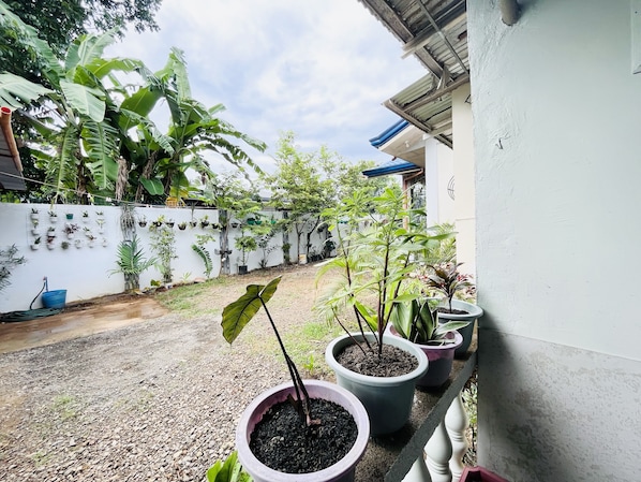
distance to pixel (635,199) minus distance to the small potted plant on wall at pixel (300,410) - 17.9 centimeters.
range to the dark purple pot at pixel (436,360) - 103.8 centimeters.
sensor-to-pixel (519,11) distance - 112.0 centimeters.
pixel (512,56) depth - 114.1 centimeters.
